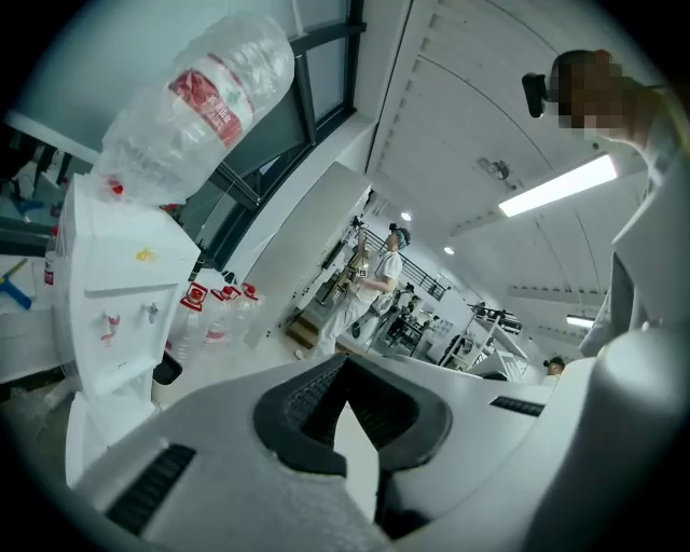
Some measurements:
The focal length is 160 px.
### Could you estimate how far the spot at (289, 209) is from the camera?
It's 1.346 meters away.

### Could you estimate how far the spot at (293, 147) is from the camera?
It's 1.253 meters away.

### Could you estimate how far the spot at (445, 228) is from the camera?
It's 2.848 meters away.

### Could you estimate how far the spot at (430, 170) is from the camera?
It's 1.931 meters away.

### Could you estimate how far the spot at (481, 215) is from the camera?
It's 1.935 meters away.

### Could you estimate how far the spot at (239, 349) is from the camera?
It's 1.164 meters away.

